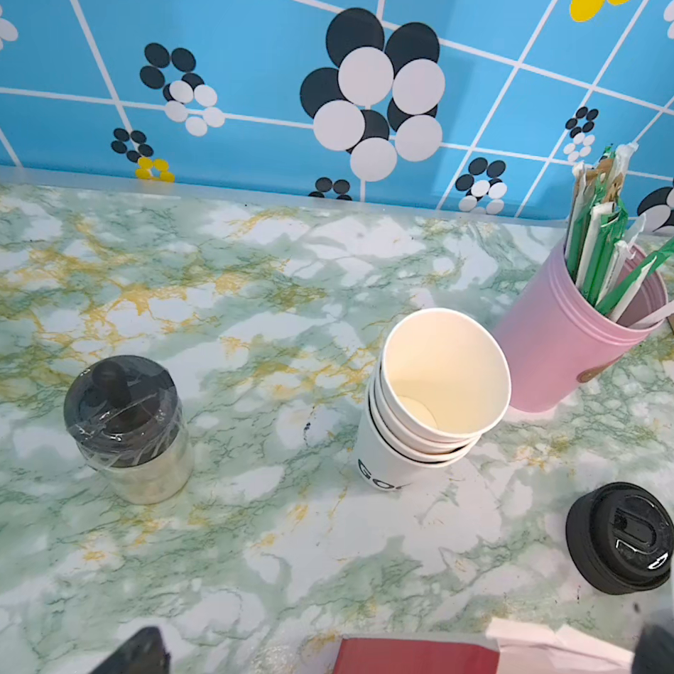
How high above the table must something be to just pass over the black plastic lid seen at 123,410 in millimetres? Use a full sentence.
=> The top of the black plastic lid seen at 123,410 is 146mm above the table.
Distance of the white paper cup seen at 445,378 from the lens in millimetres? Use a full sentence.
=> The white paper cup seen at 445,378 has a depth from the camera of 359mm.
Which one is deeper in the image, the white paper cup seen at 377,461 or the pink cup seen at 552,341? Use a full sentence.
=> Of the pink cup seen at 552,341 and the white paper cup seen at 377,461, the more remote from the camera is the pink cup.
